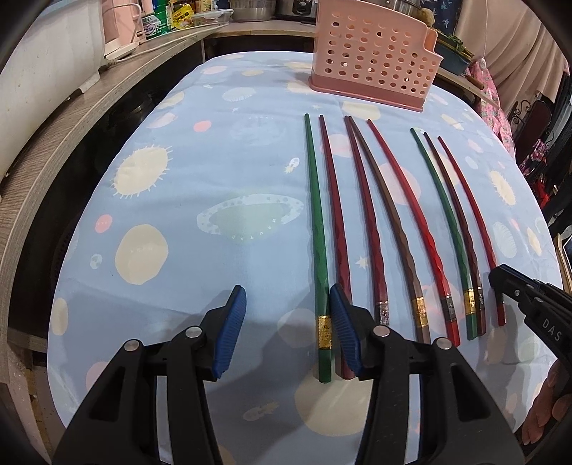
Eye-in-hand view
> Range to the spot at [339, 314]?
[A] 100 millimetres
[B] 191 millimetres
A
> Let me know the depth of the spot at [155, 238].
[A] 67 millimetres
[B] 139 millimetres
B
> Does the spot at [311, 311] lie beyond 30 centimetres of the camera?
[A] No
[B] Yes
A
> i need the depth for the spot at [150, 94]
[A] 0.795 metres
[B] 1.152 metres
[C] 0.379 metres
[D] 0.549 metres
C
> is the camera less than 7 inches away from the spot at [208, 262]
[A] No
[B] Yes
B
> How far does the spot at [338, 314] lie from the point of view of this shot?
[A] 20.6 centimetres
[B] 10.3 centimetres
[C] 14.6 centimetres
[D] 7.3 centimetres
B
